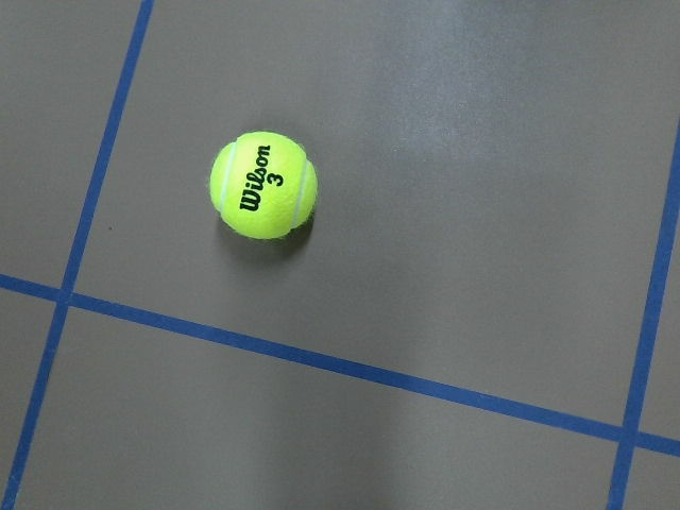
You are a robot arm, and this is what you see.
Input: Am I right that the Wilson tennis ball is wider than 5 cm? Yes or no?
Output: yes
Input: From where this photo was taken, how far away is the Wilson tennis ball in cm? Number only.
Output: 29.2
